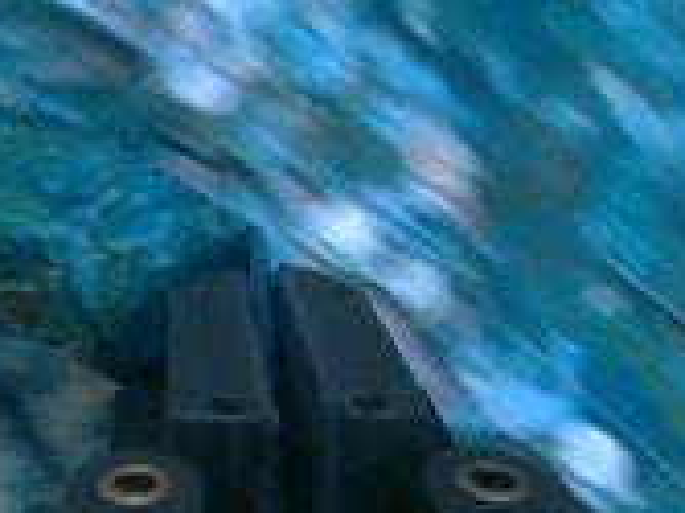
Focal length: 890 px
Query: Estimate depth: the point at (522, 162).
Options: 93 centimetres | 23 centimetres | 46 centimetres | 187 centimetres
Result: 23 centimetres
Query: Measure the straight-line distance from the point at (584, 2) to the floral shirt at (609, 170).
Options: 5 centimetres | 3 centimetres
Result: 5 centimetres
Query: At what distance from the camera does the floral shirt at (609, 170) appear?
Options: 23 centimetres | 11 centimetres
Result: 23 centimetres
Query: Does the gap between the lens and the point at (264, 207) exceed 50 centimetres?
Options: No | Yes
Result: No
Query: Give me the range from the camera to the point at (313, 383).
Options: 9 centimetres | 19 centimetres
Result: 9 centimetres
